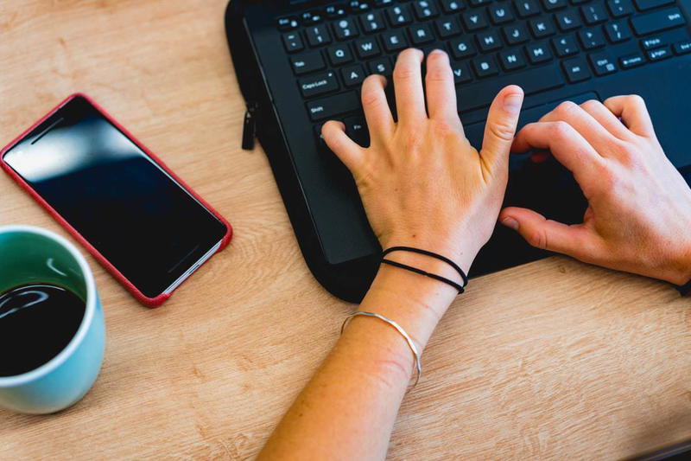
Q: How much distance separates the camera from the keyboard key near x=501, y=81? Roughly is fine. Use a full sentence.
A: From the lens, the keyboard key near x=501, y=81 is about 55cm away.
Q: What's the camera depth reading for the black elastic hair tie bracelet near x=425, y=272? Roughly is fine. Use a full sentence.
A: Along the camera's viewing axis, the black elastic hair tie bracelet near x=425, y=272 is 50cm out.
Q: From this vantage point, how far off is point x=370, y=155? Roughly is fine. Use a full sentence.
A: Point x=370, y=155 is at a depth of 53cm.
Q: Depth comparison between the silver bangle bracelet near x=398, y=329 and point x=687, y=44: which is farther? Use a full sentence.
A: Between the silver bangle bracelet near x=398, y=329 and point x=687, y=44, the greater distance from the camera belongs to point x=687, y=44.
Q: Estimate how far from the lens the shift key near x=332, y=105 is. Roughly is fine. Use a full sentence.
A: The shift key near x=332, y=105 appears at a camera distance of 54cm.
